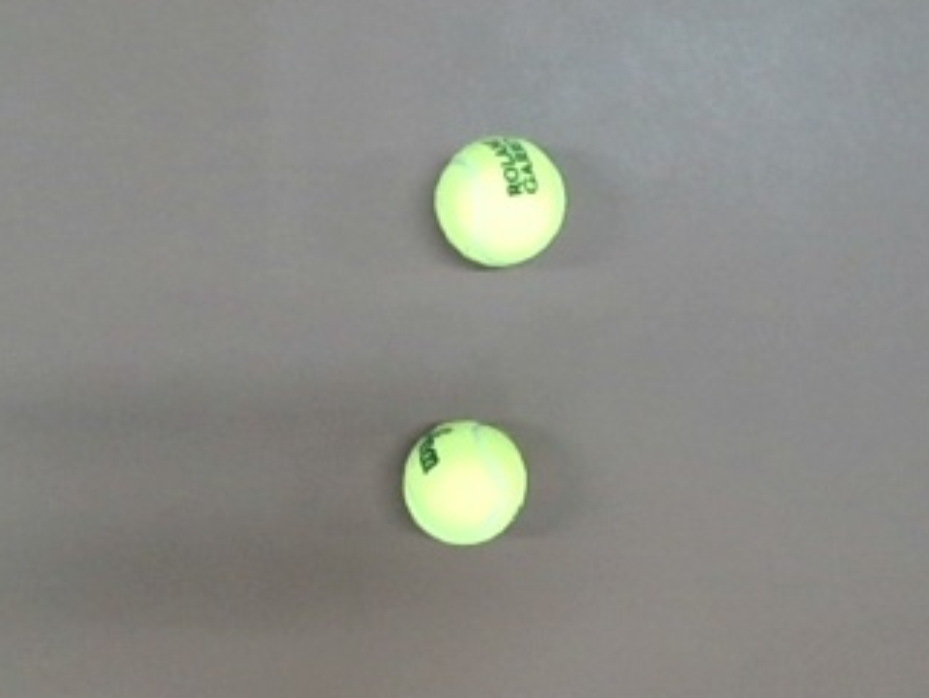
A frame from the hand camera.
Please tell me the depth of the tennis ball at 502,186 as seen from the camera. Answer in inches. Roughly is fine.
22
